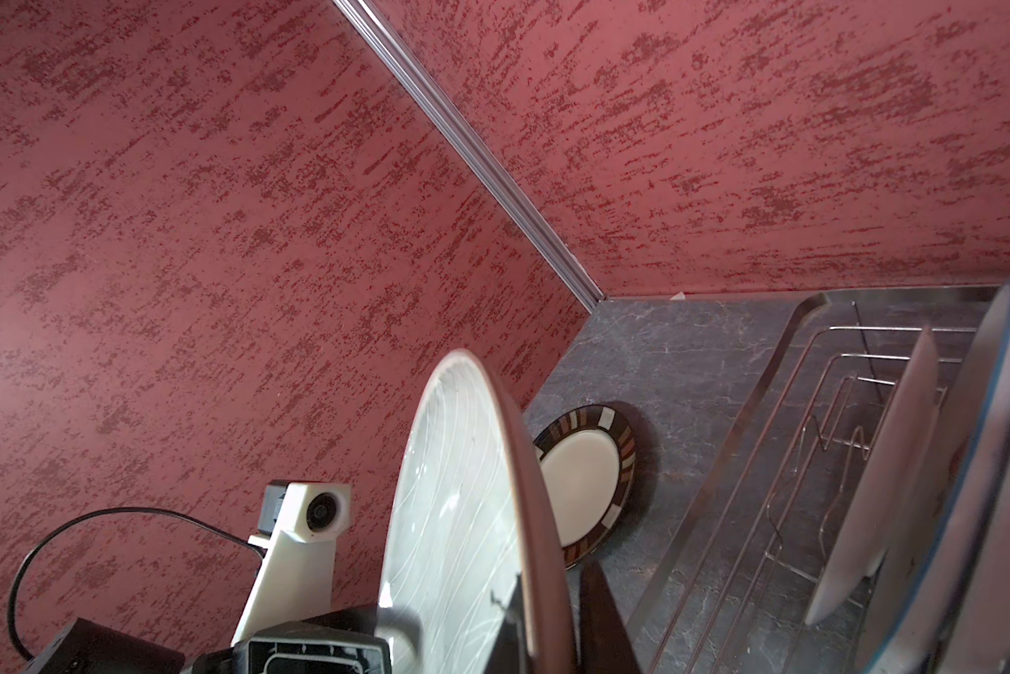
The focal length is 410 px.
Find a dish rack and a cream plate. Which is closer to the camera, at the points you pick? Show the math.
Dish rack: pixel (733, 659), depth ≈ 32.3 cm
Cream plate: pixel (908, 421), depth ≈ 19.6 cm
Comparison: 19.6 < 32.3
Answer: cream plate
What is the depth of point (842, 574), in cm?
19.7
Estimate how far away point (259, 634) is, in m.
0.206
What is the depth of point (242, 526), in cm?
60.1
